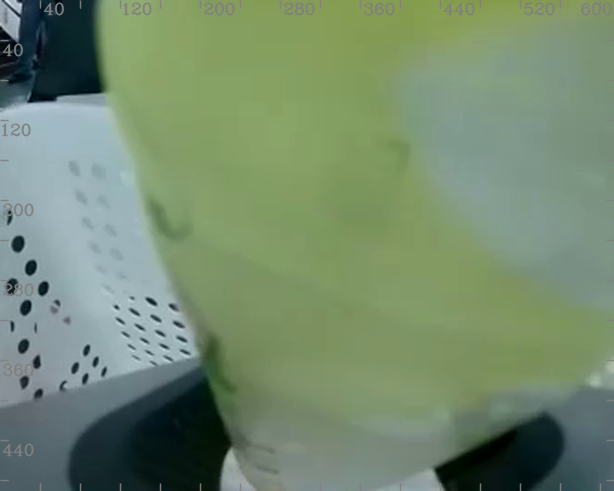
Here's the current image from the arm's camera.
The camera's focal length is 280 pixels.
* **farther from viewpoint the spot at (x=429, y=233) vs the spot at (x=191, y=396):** The spot at (x=429, y=233)
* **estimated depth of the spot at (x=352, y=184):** 9.6 centimeters
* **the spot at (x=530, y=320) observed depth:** 9.6 centimeters
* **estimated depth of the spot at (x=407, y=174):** 9.3 centimeters
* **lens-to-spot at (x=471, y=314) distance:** 9.8 centimeters
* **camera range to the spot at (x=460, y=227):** 9.3 centimeters
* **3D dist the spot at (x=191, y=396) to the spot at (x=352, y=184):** 8.4 centimeters
